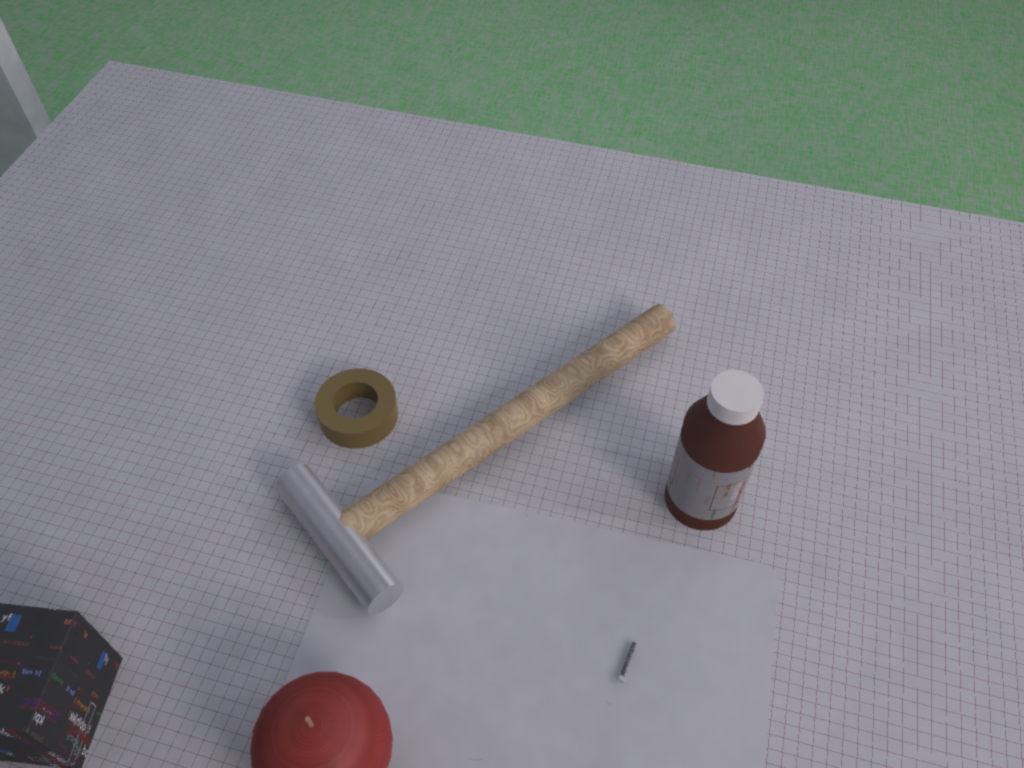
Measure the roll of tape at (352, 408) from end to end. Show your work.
Physical size ~ 5.6 cm
Endpoints: (317, 415), (396, 401)
Apparent size = sqrt((396 - 317)**2 + (415 - 401)**2) = 80 px
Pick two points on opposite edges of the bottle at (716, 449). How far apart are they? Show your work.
Physical size ~ 4.7 cm
Endpoints: (679, 437), (755, 462)
Apparent size = sqrt((755 - 679)**2 + (462 - 437)**2) = 80 px
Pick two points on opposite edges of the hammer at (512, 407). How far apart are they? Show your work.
Physical size ~ 27.0 cm
Endpoints: (321, 550), (620, 327)
Apparent size = sqrt((620 - 321)**2 + (550 - 327)**2) = 373 px
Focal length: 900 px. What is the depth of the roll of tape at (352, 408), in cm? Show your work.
Distance = focal length * physical size / apparent size = 900 * 5.6 / 80 = 63.0 cm
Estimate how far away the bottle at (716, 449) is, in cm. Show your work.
Distance = focal length * physical size / apparent size = 900 * 4.7 / 80 = 52.9 cm
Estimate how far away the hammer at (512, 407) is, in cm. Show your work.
Distance = focal length * physical size / apparent size = 900 * 27.0 / 373 = 65.1 cm
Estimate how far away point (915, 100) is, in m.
2.17
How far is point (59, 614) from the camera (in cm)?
48.5
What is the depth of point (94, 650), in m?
0.51
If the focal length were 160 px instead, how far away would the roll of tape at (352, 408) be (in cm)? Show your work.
Distance = focal length * physical size / apparent size = 160 * 5.6 / 80 = 11.2 cm
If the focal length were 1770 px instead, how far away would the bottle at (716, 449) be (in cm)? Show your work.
Distance = focal length * physical size / apparent size = 1770 * 4.7 / 80 = 104.0 cm
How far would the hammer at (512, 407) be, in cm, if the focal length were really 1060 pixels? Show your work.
Distance = focal length * physical size / apparent size = 1060 * 27.0 / 373 = 76.7 cm
